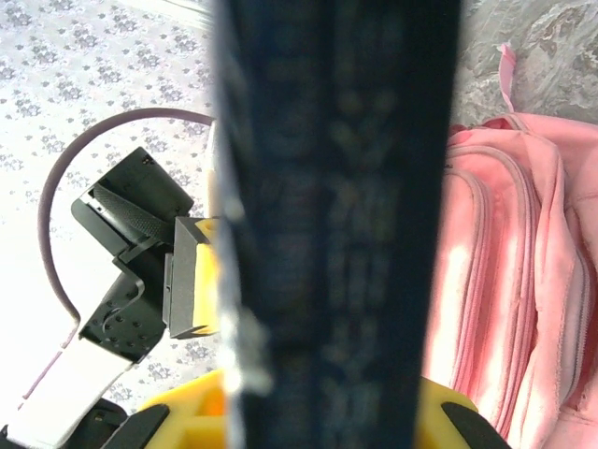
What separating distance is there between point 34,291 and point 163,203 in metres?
0.668

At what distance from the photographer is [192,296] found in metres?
0.155

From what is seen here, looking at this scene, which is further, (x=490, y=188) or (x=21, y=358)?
(x=21, y=358)

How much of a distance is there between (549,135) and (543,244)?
0.126 m

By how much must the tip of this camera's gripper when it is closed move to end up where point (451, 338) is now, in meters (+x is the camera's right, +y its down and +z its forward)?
(0.110, 0.047, 0.172)

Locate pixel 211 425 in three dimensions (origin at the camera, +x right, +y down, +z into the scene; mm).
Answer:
(-14, 32, 58)

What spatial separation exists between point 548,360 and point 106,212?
29.0 centimetres

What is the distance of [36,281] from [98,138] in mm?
317

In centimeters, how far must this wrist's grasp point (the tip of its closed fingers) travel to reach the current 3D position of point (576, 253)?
20.4

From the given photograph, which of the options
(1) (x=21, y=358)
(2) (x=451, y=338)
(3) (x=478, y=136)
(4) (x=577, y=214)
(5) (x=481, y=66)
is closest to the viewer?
(4) (x=577, y=214)

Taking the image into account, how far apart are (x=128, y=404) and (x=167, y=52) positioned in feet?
2.377

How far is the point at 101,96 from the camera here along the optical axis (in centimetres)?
76.3

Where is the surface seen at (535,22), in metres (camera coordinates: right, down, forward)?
(0.271, -0.232, 0.415)

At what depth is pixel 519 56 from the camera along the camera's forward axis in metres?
0.429

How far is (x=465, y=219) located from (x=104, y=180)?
260mm

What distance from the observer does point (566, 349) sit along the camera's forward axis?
201 millimetres

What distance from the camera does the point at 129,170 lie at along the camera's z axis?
249mm

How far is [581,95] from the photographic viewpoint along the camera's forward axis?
0.327 metres

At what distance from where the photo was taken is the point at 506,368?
0.766ft

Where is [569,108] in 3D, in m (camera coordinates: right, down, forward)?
(0.251, -0.108, 0.336)

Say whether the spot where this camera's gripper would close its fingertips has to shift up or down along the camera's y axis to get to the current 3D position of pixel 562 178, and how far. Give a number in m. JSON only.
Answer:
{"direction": "up", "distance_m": 0.066}

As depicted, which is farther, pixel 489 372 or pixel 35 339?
pixel 35 339

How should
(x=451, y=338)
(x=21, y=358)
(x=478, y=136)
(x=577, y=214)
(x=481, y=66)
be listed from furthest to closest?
1. (x=21, y=358)
2. (x=481, y=66)
3. (x=478, y=136)
4. (x=451, y=338)
5. (x=577, y=214)

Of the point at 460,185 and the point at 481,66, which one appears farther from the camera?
the point at 481,66

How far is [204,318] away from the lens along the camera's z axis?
14.8 cm

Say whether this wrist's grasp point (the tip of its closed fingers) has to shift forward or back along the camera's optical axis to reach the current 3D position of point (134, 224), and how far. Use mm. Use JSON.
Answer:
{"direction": "forward", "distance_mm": 158}

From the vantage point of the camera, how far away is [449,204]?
0.962 ft
